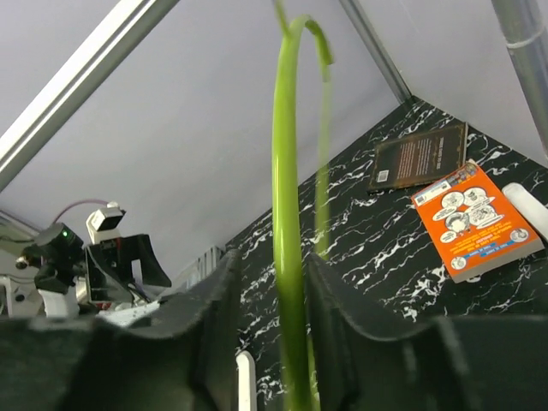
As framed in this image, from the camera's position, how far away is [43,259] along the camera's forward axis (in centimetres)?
60.2

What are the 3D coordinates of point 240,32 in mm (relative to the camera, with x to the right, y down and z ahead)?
(-86, -408, 771)

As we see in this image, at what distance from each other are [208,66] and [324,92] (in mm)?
303

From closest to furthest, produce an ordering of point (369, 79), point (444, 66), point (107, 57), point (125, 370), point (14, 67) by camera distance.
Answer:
point (125, 370) < point (107, 57) < point (444, 66) < point (14, 67) < point (369, 79)

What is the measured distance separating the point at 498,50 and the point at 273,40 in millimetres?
501

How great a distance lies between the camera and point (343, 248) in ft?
2.413

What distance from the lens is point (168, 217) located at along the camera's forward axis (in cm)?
101.4

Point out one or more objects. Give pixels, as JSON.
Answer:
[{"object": "hanger", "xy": [287, 214]}]

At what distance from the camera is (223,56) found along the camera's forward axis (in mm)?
793

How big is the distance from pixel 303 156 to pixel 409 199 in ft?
1.218

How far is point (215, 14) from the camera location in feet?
2.435

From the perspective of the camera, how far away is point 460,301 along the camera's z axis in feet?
1.688

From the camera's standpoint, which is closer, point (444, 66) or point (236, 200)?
point (444, 66)

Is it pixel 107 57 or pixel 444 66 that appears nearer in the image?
pixel 107 57

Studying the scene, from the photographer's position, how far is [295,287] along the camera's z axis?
5.07 inches

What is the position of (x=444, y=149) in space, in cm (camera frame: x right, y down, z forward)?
(35.3, -12.6, 70.2)

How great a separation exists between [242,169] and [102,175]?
0.382 meters

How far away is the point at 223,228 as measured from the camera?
1.072m
